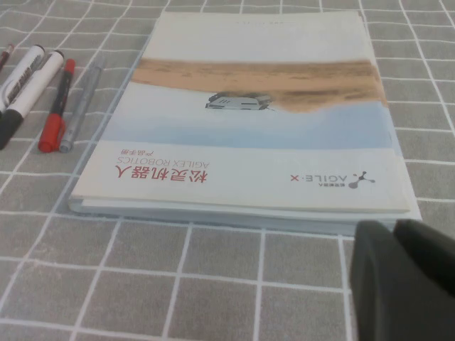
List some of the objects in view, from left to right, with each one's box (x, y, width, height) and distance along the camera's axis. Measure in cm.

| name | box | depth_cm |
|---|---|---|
| white marker | [0, 50, 64, 100] | 36.4 |
| white marker | [0, 45, 45, 72] | 42.4 |
| red marker | [38, 59, 37, 94] | 34.5 |
| gray pen | [59, 56, 46, 97] | 42.0 |
| white book | [70, 12, 350, 221] | 32.9 |

